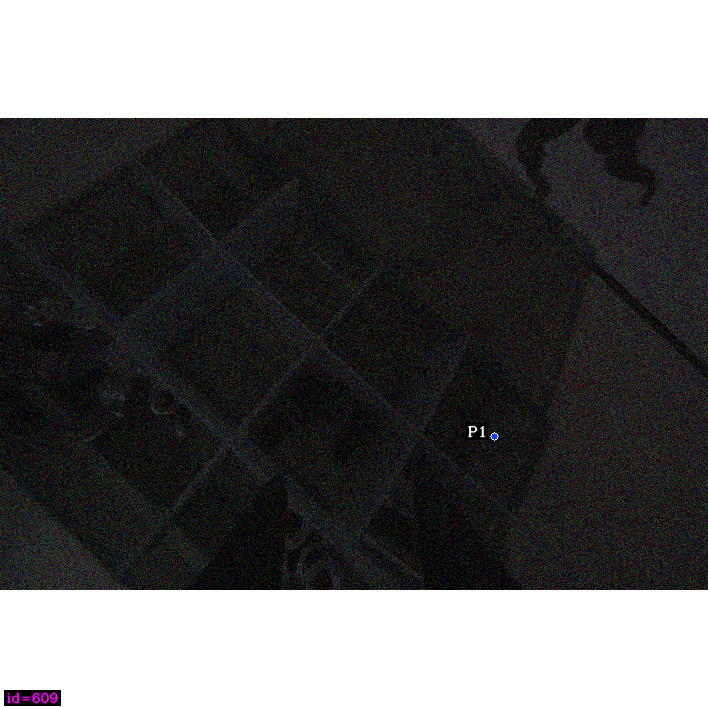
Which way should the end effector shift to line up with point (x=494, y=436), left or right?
Right
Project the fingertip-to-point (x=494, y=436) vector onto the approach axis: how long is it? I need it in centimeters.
9.4 centimetres
